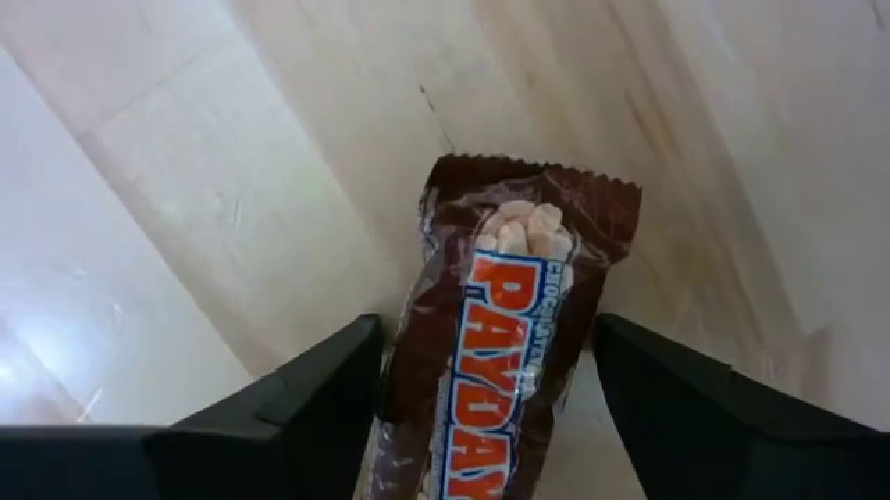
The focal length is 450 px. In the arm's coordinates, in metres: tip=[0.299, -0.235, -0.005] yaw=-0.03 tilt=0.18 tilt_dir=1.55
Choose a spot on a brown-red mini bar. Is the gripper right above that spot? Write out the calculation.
Brown-red mini bar: pixel (504, 346)
Going straight down, the gripper lands at: (490, 332)
Error right in the picture ~ 0.001 m
Error up in the picture ~ 0.006 m (as if seen from straight overhead; perspective puts the point's pixel below the landing spot)
Picture right, in the arm's axes = (cos(yaw), sin(yaw)) = (cos(-0.03), sin(-0.03)) = (1.000, -0.030)
Picture up, in the arm's axes = (-sin(yaw), cos(yaw)) = (0.030, 1.000)
Move = error right * picture right + error up * picture up = 0.001 * (1.000, -0.030) + 0.006 * (0.030, 1.000) = (0.001, 0.006) m
Goal = tip + move = (0.299, -0.235) + (0.001, 0.006) = (0.300, -0.229) m
Distance to move = sqrt(0.001**2 + 0.006**2) = 0.006 m
Lined up (within 0.02 m)? 0.006 < 0.02, so yes
